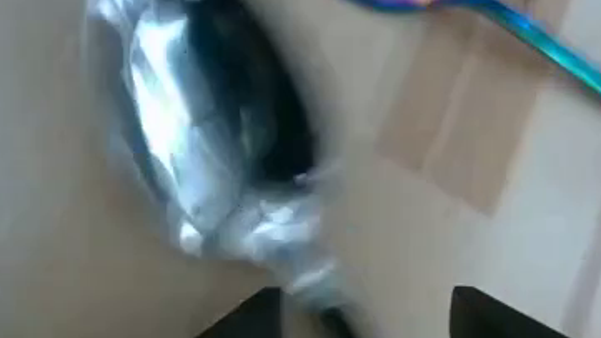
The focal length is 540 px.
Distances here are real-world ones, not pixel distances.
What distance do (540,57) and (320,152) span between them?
7.2 cm

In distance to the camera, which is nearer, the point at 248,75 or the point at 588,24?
the point at 248,75

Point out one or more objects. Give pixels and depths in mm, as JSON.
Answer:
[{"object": "spoon", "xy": [205, 114], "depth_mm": 100}, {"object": "fork", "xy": [538, 42], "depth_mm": 142}]

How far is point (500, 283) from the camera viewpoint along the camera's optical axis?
134 millimetres

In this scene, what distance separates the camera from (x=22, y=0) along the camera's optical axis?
0.101m

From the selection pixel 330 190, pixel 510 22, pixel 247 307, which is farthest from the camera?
pixel 510 22

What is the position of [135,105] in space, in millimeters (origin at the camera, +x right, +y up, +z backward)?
(-29, 11, -97)

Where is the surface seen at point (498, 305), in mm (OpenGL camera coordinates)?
(35, -24, -92)

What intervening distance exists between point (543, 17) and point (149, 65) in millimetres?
108

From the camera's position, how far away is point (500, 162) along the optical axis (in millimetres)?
138

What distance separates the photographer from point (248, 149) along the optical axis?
102mm

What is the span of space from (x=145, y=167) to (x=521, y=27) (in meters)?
0.102

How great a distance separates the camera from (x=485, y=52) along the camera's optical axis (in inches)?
5.48

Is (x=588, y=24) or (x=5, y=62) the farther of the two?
(x=588, y=24)

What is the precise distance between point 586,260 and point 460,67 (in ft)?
0.215

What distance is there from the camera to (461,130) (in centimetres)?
13.4

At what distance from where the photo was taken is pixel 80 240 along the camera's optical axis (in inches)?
3.92

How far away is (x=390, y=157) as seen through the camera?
4.94 inches
